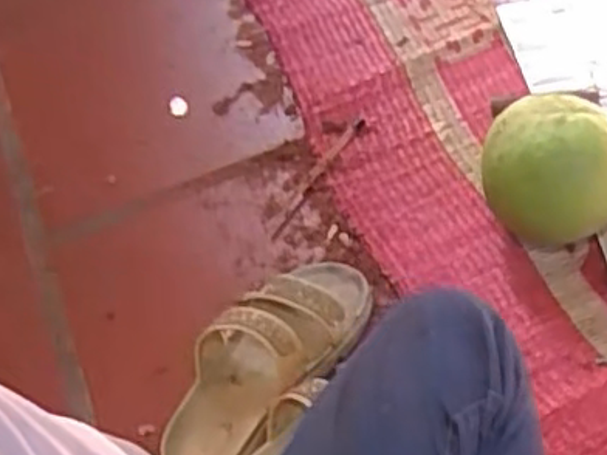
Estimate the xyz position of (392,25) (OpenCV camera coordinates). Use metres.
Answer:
(0.106, -0.238, 1.079)

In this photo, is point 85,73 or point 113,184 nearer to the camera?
point 113,184

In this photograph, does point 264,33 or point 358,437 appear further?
point 264,33

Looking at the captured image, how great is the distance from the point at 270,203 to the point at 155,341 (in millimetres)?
176

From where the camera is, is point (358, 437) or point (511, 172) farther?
point (511, 172)

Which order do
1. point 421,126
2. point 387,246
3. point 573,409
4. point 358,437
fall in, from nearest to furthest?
1. point 358,437
2. point 573,409
3. point 387,246
4. point 421,126

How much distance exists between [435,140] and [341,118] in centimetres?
11.0

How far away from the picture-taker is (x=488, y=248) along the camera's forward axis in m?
0.867

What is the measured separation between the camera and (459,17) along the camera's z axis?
1.070 m

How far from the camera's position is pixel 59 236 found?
3.188ft

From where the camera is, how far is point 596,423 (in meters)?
0.732

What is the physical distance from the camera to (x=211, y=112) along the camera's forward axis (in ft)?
3.408

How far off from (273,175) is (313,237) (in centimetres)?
9.0

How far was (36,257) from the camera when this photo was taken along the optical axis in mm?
975

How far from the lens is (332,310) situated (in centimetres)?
80.2

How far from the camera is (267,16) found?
1.116 meters

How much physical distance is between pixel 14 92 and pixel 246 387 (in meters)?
0.529

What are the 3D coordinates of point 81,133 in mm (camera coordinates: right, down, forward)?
(-242, -104, 1070)

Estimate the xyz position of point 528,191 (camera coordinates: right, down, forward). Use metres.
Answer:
(0.200, -0.033, 0.796)

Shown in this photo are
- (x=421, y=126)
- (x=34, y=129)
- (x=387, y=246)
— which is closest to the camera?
(x=387, y=246)

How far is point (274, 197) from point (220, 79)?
192 millimetres

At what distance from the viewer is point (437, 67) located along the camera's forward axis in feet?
3.391

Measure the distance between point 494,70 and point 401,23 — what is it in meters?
0.136
